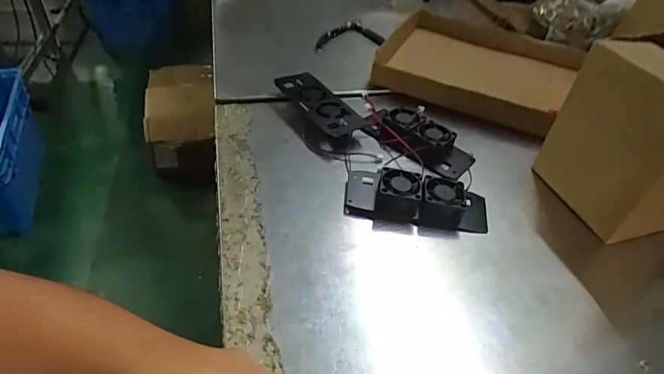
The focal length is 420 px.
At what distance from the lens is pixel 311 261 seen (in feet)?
1.194

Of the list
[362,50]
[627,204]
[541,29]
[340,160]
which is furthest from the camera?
[541,29]

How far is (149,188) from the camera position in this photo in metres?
1.656

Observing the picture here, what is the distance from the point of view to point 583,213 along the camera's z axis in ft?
1.391

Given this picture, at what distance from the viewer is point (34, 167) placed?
1533 millimetres

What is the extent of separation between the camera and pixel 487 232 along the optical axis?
408 mm

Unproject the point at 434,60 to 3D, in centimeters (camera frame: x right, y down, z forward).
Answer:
(17.2, -21.2, 71.1)

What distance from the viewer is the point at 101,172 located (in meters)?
1.614

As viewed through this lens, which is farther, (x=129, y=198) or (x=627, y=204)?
(x=129, y=198)

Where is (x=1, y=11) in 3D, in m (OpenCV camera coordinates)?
(-1.416, -0.749, 1.805)

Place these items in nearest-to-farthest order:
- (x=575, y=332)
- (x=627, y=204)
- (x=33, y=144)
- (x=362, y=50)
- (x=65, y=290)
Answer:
(x=65, y=290), (x=575, y=332), (x=627, y=204), (x=362, y=50), (x=33, y=144)

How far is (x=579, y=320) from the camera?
33.7 cm

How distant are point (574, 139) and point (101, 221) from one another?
165.7 centimetres

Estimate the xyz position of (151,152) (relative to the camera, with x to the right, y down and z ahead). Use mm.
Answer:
(-691, -131, 1617)

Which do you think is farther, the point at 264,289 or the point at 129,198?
the point at 129,198

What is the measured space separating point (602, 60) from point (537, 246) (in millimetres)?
170

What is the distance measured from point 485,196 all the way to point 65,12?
8.895 ft

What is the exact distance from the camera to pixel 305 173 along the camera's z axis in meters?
0.455

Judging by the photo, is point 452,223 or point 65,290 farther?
point 452,223

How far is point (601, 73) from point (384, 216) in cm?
22.7

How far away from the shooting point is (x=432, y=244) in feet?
1.304

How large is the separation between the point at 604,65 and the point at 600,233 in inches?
6.14

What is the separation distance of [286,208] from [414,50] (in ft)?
1.340
